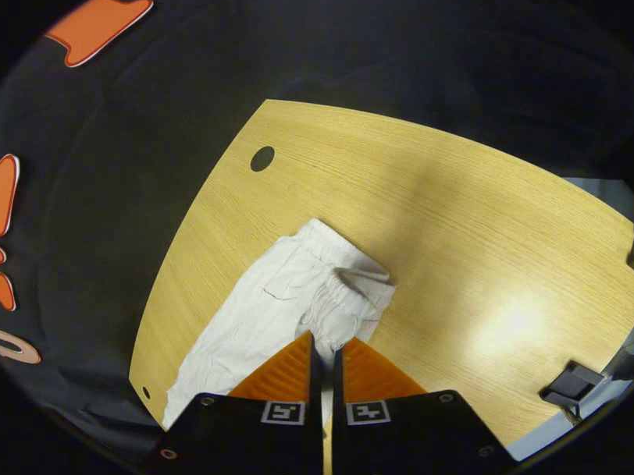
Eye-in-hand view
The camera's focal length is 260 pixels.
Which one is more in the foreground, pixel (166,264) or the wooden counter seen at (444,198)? the wooden counter seen at (444,198)
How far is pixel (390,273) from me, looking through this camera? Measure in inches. 10.4 in
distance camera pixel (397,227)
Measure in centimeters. 27.9 cm
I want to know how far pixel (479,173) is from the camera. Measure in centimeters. 24.5 cm
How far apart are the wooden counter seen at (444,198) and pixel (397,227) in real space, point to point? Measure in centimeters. 6.9 cm
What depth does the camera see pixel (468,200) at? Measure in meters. 0.244 m
